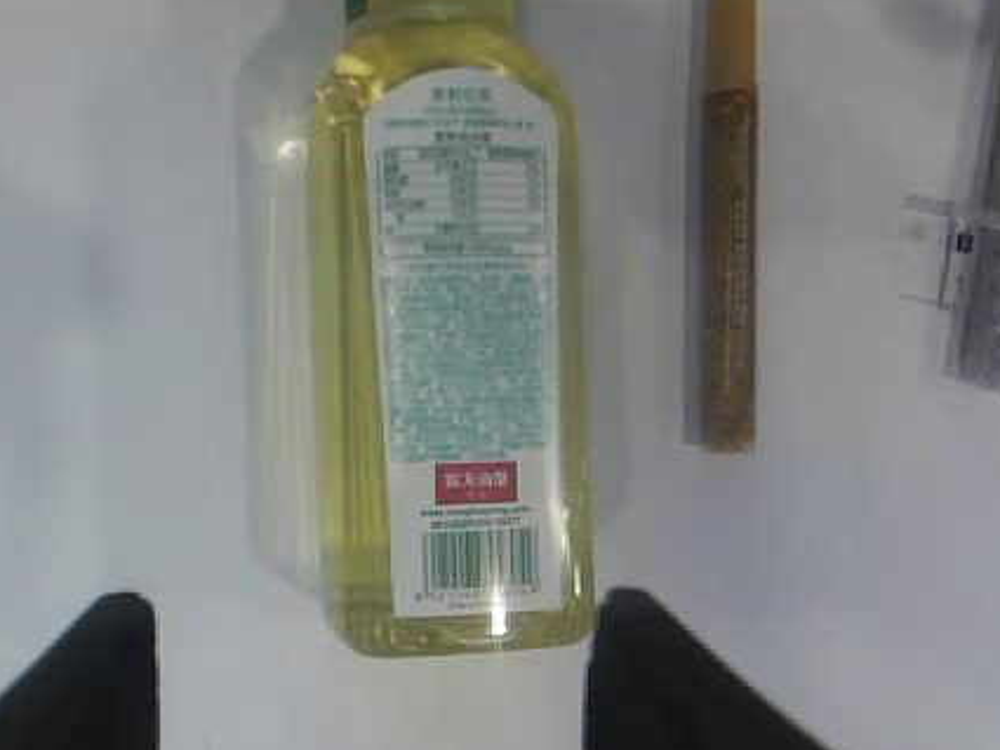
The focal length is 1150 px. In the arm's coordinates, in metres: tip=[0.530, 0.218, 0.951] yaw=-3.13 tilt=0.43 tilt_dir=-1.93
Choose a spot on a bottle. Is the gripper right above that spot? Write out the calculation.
Bottle: pixel (452, 288)
Going straight down, the gripper lands at: (251, 509)
Offset right in the picture ≈ 0.038 m
Offset up in the picture ≈ 0.052 m
Picture right, in the arm's axes = (cos(yaw), sin(yaw)) = (cos(-3.13), sin(-3.13)) = (-1.000, -0.012)
Picture up, in the arm's axes = (-sin(yaw), cos(yaw)) = (0.012, -1.000)
Move = offset right * picture right + offset up * picture up = 0.038 * (-1.000, -0.012) + 0.052 * (0.012, -1.000) = (-0.037, -0.052) m
Goal = tip + move = (0.530, 0.218) + (-0.037, -0.052) = (0.493, 0.166) m
Distance to move = sqrt((-0.037)^2 + (-0.052)^2) = 0.064 m
Lined up (within 0.02 m)? 0.064 >= 0.02, so no
